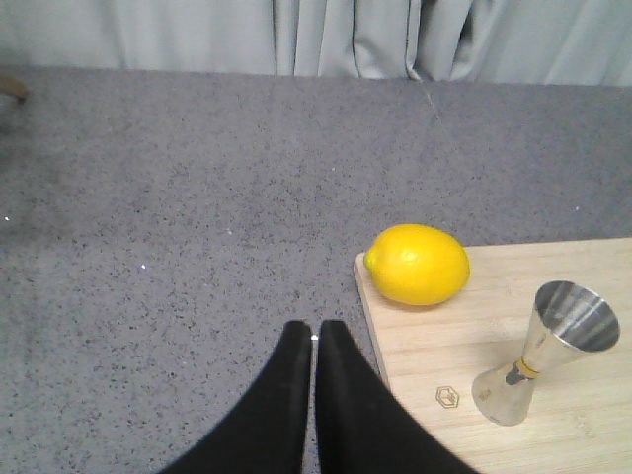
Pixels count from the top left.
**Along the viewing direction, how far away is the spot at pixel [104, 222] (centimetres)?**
46

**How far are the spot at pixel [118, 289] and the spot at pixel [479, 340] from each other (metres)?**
0.30

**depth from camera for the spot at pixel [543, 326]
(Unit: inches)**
11

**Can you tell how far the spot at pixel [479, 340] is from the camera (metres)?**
0.40

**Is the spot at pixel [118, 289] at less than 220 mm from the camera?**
no

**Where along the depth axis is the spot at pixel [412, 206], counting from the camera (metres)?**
0.52

